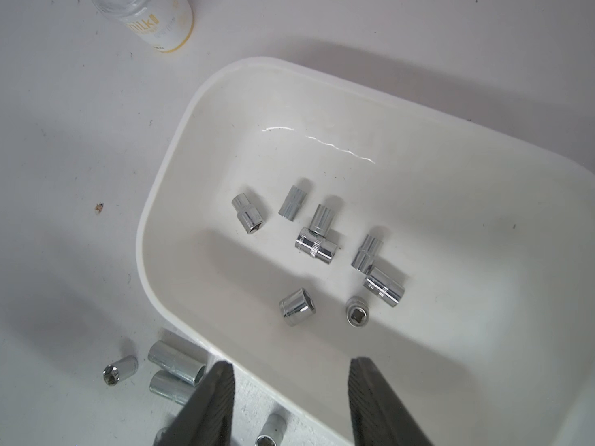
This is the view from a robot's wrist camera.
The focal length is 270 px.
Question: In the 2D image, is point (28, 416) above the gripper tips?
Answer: No

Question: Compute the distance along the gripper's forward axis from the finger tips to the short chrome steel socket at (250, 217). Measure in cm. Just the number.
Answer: 12.9

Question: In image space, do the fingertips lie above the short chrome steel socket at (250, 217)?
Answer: No

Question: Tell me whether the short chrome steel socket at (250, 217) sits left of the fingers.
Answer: Yes

